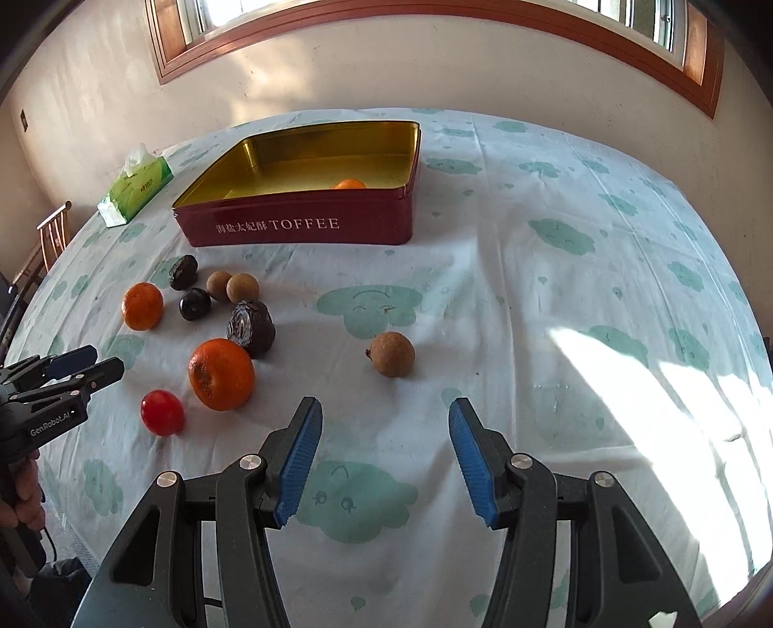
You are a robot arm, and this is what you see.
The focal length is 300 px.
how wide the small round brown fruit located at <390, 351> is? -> Approximately 0.9 in.
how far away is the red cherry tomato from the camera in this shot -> Approximately 5.4 in.
